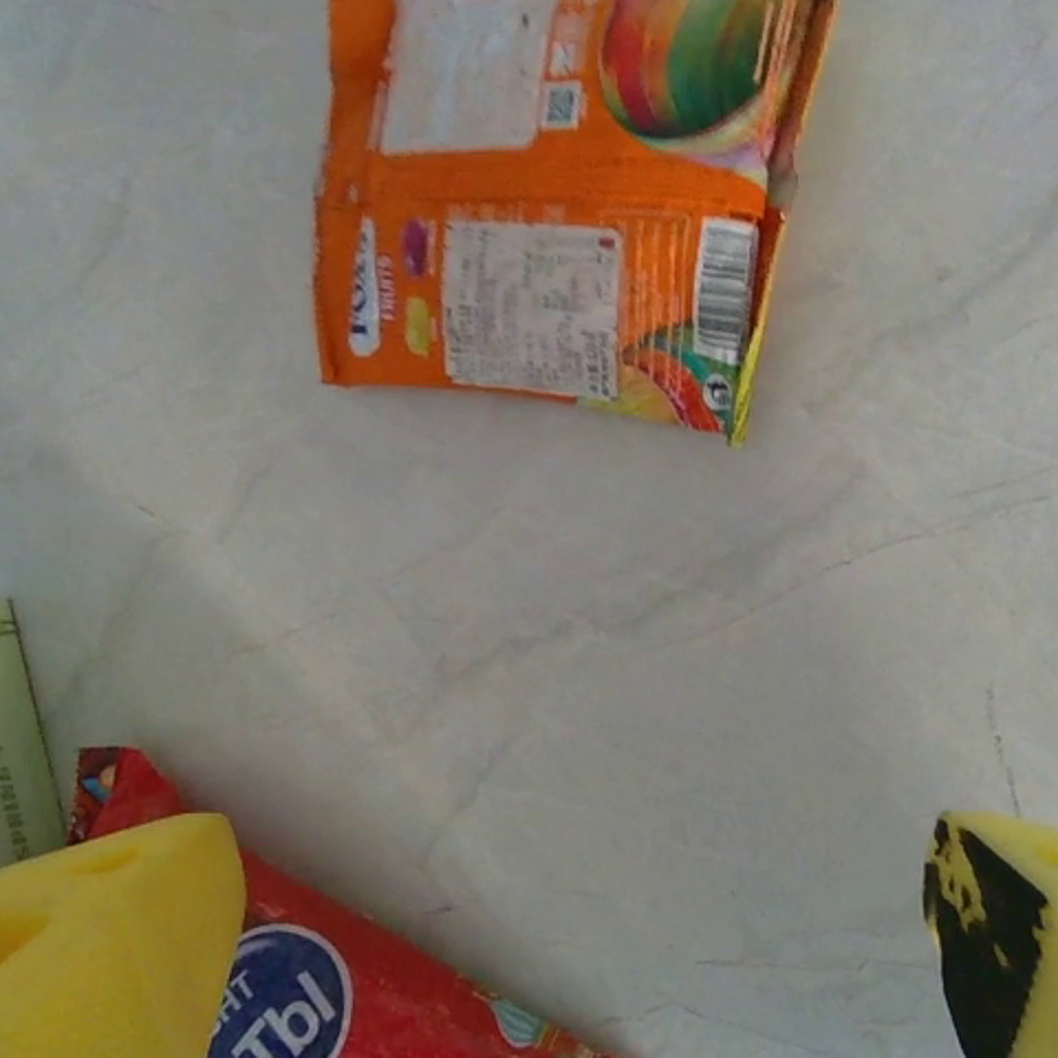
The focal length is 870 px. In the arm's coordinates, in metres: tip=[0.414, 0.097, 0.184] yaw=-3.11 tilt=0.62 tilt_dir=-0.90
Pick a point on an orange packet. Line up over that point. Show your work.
Orange packet: pixel (558, 201)
Spot straight below the gripper: (812, 668)
Gap right in the image: about -0.060 m
Gap up in the image: about 0.131 m
Image right, in the arm's axes = (cos(yaw), sin(yaw)) = (cos(-3.11), sin(-3.11)) = (-1.000, -0.032)
Image up, in the arm's axes = (-sin(yaw), cos(yaw)) = (0.032, -1.000)
Move = gap right * image right + gap up * image up = -0.060 * (-1.000, -0.032) + 0.131 * (0.032, -1.000) = (0.064, -0.129) m
Target = tip + move = (0.414, 0.097) + (0.064, -0.129) = (0.478, -0.032) m
Length of the move = sqrt(0.064^2 + (-0.129)^2) = 0.144 m
Already lined up (within 0.02 m)? 0.144 >= 0.02, so no
